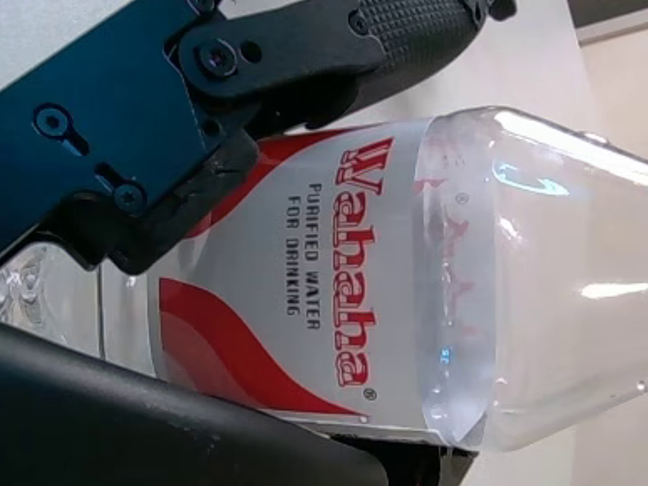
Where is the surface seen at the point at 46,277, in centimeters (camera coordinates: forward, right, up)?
(17.1, -7.2, -0.9)

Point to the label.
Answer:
(330, 300)

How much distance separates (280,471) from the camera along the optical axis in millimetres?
71

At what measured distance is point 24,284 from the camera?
0.166 meters

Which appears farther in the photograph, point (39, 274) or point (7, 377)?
point (39, 274)

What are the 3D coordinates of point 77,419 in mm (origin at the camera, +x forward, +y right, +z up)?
(57, -22, -15)

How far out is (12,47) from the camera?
185 millimetres

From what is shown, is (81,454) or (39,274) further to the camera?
(39,274)

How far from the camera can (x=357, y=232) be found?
0.093 m

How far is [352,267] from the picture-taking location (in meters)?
0.092

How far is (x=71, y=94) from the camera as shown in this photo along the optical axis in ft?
0.255

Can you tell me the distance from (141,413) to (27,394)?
0.034 feet

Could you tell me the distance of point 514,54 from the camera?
24.67 inches

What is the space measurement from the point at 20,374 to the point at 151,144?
3.4 cm

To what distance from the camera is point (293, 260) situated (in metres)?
0.096

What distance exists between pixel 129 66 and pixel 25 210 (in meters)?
0.022

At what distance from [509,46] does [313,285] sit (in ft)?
1.912
